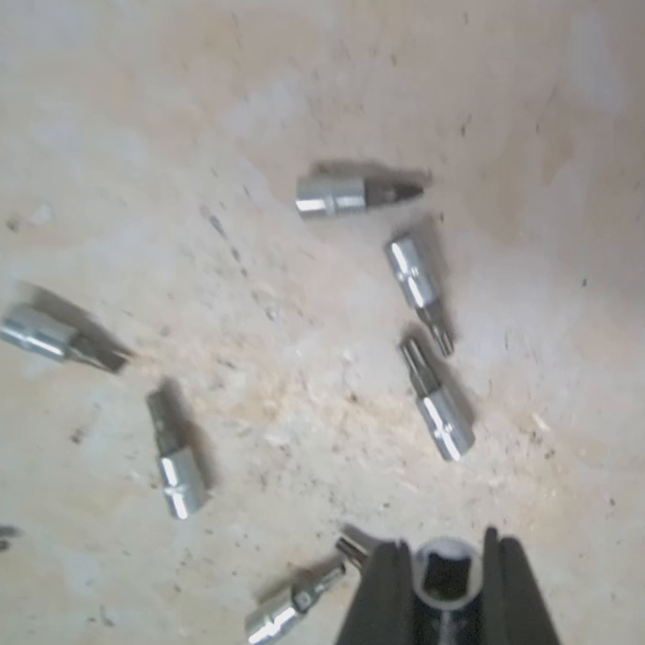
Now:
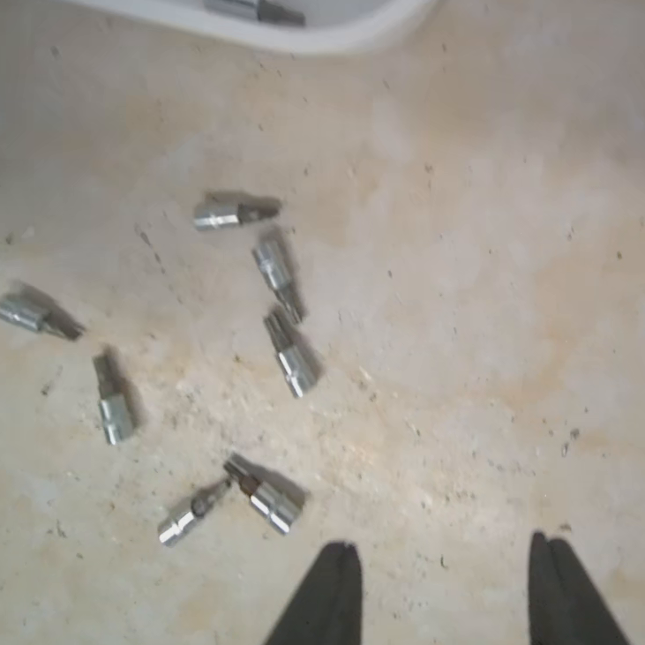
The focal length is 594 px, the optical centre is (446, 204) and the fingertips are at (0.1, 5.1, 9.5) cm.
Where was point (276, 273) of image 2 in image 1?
[421, 285]
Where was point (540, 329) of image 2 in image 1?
out of view
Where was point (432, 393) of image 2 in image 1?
[636, 449]
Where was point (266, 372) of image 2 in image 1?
[397, 418]
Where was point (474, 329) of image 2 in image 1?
out of view
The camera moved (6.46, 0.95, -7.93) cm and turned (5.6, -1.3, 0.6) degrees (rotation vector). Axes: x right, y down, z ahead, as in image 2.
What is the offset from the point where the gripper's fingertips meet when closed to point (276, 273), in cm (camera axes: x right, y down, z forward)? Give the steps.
Match in image 1: (421, 285)
Lens distortion: small
Without the rotation = (421, 285) rotated by (-5.6, 1.3, -0.6) degrees = (435, 345)
Disparity in x = 435 - 276 = 159 px
Pixels from centre = 435 - 446 = -11 px
Depth = (focal length * move right - pixels from centre * move ahead) / disparity = (594 * 6.46 - (-11) * (-7.93)) / 159 = (3837.24 - 87.23) / 159 = 3750.01 / 159 = 23.6 cm
Right of the camera = (x - centre x) * depth / focal length = (276 - 446) * 23.6 / 594 = -6.8 cm
Down from the camera = (y - centre y) * depth / focal length = (273 - 204) * 23.6 / 594 = 2.7 cm
From the fingertips = (right, down, depth) - fingertips = (-6.8, 2.7, 23.6) - (0.1, 5.1, 9.5) = (-6.9, -2.4, 14.1) cm
Between the fingers? no
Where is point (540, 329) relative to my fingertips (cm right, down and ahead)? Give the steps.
Match in image 1: out of view, so can't triangulate
Estimated depth ≈ 23.5 cm
Right of the camera ≈ 3.7 cm
Down from the camera ≈ 4.6 cm
From the fingertips = (right, down, depth) - fingertips = (3.7, 4.6, 23.5) - (0.1, 5.1, 9.5) = (3.6, -0.5, 14.0) cm
Between the fingers? no
